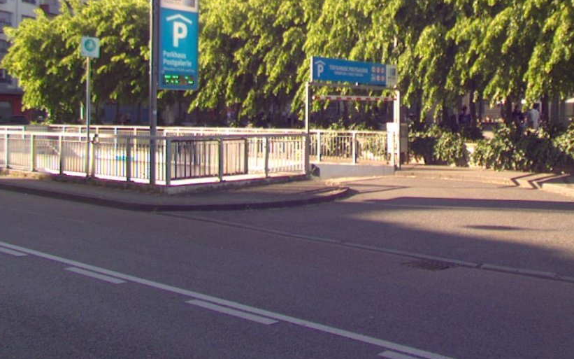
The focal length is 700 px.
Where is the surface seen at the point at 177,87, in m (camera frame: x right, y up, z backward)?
(-2.26, 1.87, -14.53)

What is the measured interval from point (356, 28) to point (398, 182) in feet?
20.1

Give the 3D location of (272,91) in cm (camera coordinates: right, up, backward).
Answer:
(-55, 339, -2740)

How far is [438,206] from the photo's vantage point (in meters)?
12.3

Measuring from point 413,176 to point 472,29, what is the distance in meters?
4.20

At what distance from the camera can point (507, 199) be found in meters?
13.2

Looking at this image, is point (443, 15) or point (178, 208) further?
point (443, 15)

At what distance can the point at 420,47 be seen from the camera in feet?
58.0

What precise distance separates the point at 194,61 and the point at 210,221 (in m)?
4.73

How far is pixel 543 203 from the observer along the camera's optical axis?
12247 mm

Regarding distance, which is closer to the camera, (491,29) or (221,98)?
(491,29)

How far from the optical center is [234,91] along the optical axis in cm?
2865

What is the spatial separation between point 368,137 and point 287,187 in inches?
400

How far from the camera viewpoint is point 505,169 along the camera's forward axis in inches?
701

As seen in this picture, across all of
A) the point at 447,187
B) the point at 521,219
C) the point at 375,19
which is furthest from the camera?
the point at 375,19

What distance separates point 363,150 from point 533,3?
9.03m

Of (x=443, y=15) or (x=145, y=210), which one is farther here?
(x=443, y=15)

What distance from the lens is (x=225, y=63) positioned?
28586mm

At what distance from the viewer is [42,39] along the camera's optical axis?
35.2 metres

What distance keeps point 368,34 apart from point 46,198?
36.1 feet

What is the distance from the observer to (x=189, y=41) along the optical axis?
14699mm

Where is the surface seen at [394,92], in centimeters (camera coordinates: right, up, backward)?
(323, 250, -2049)

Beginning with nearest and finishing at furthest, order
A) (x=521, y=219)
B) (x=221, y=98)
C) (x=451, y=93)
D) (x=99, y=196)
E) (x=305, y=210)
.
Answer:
(x=521, y=219) → (x=305, y=210) → (x=99, y=196) → (x=451, y=93) → (x=221, y=98)
